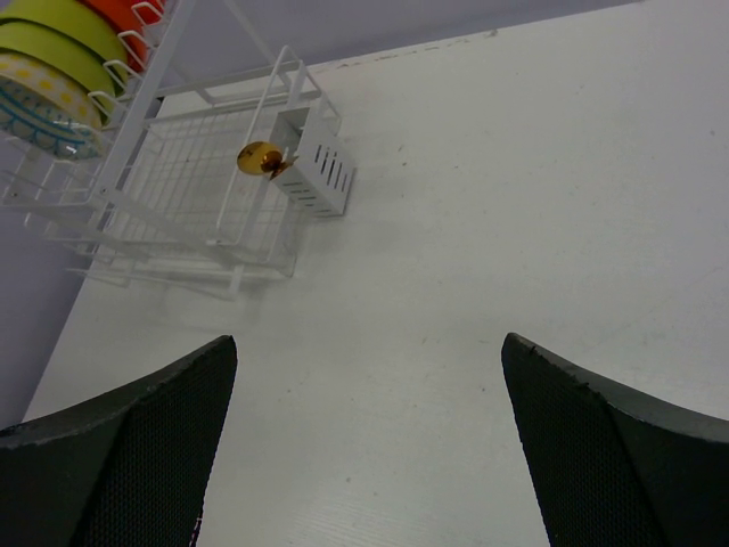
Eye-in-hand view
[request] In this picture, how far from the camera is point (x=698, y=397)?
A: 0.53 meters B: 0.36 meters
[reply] B
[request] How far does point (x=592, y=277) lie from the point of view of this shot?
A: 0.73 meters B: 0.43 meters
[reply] B
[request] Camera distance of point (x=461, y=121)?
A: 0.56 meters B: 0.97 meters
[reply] A
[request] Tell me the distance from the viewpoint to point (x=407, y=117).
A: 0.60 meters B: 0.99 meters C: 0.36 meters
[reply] A
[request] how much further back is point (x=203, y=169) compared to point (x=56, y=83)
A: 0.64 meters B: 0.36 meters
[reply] B
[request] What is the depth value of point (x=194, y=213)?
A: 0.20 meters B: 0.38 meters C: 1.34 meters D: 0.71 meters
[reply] D
